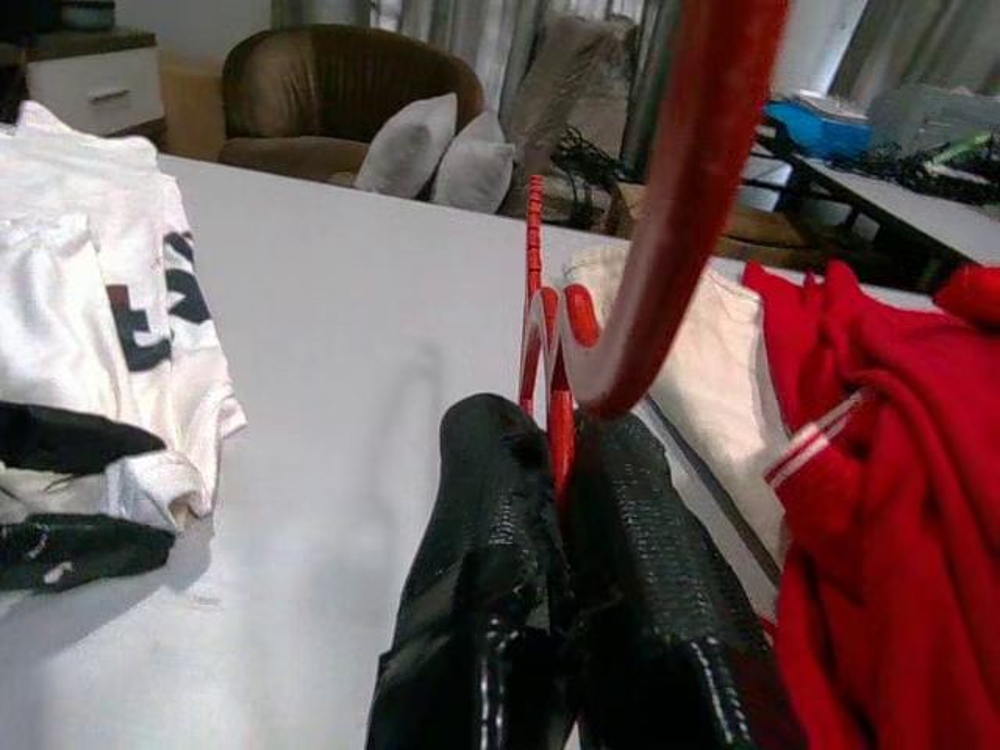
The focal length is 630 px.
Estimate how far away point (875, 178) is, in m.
1.233
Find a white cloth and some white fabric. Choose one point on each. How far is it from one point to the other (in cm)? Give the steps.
White cloth: at (713, 389), depth ≈ 34.8 cm
White fabric: at (411, 141), depth ≈ 119.3 cm
Difference in the image plane ≈ 52.1 cm
Depth difference = 119.3 - 34.8 = 84.5 cm
Distance = sqrt(difference in the image plane^2 + depth difference^2) = sqrt(52.1^2 + 84.5^2) = 99.3 cm
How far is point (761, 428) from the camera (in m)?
0.329
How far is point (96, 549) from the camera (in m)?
0.202
